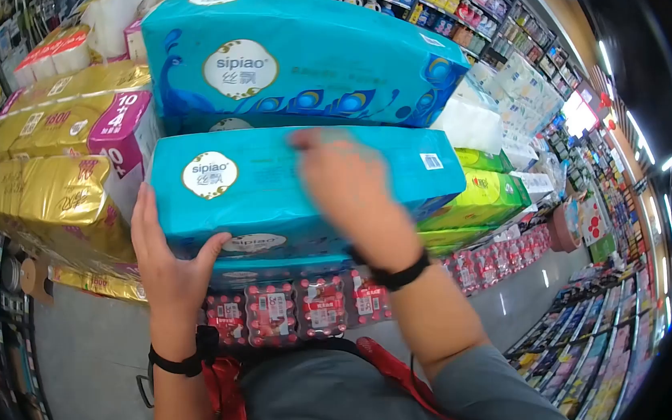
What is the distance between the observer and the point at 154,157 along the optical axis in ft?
0.87

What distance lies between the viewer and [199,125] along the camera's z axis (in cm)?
37.8

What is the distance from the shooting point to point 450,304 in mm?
258

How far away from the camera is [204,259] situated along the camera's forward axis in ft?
0.88

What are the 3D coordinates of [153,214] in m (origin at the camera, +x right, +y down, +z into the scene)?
(-0.207, 0.008, 0.226)

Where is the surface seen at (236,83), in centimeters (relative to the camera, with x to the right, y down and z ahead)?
(-13.3, -17.2, 28.5)

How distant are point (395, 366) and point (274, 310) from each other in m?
0.50

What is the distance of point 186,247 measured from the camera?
0.29 meters

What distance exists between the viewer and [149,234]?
0.22 m

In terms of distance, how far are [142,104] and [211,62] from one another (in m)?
0.12

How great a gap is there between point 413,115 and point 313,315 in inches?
28.31

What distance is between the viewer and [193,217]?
0.26 metres

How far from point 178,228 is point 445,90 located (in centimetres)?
46.9

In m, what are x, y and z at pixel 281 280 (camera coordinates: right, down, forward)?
(-0.197, 0.260, 0.866)

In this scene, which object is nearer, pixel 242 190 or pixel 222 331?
pixel 242 190

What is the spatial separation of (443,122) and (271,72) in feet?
1.52

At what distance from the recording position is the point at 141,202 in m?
0.23

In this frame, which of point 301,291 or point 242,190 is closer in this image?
point 242,190

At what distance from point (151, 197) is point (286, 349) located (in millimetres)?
736

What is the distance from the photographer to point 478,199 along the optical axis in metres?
0.63
